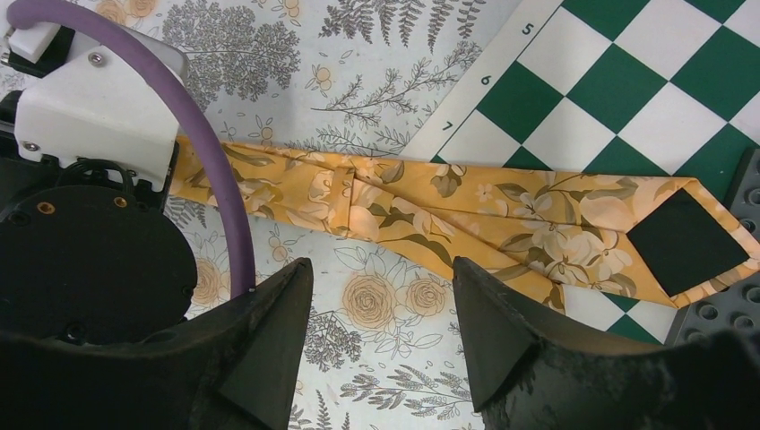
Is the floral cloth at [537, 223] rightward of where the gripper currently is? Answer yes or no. Yes
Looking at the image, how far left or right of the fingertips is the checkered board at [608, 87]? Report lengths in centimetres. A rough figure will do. right by 13
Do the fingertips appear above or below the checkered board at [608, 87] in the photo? Below
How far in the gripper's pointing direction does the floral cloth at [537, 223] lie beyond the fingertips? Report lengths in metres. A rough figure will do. 0.07
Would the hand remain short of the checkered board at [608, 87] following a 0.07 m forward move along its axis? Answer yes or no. Yes
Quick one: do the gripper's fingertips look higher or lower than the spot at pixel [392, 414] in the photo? Higher
